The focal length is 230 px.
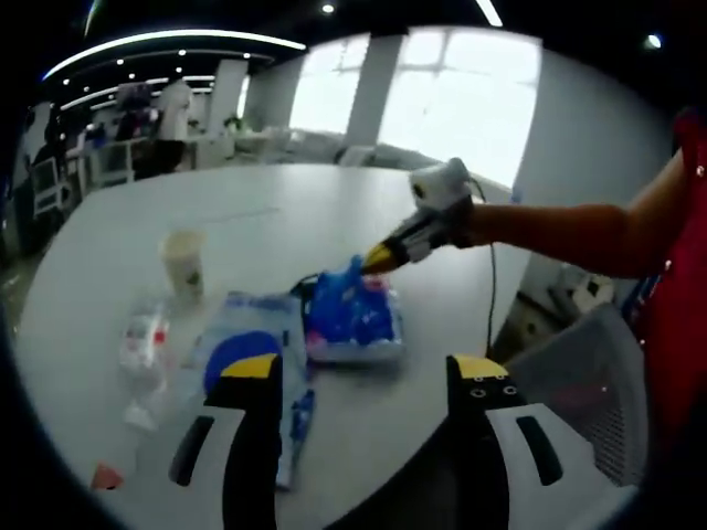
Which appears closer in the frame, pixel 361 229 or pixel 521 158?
pixel 361 229

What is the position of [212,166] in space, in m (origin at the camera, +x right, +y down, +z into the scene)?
(-1.923, -1.190, 2.389)

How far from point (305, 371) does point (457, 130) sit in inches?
101.53

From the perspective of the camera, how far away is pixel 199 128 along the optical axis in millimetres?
3772

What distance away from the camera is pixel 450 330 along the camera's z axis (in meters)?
0.325

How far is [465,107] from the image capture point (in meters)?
1.902

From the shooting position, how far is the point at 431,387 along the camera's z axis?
0.765 ft

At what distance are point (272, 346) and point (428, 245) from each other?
0.726 ft

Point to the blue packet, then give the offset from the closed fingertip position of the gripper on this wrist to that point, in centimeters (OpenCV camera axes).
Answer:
(348, 317), offset (-1.3, 1.2, 12.1)

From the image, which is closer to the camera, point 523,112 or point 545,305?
point 523,112

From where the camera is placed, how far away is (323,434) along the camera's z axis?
0.166 metres

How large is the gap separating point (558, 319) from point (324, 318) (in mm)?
2562

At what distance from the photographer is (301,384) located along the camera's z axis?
0.645ft

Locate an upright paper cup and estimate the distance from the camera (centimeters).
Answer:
(181, 263), 21.3 centimeters

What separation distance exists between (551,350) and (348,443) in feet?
0.742

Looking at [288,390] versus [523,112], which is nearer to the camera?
[288,390]

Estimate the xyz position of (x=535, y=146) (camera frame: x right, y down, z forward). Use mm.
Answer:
(1582, -1034, 1532)

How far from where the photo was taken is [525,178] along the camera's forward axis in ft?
5.576

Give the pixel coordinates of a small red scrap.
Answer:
[105, 477]

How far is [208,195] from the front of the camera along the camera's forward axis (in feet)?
1.893
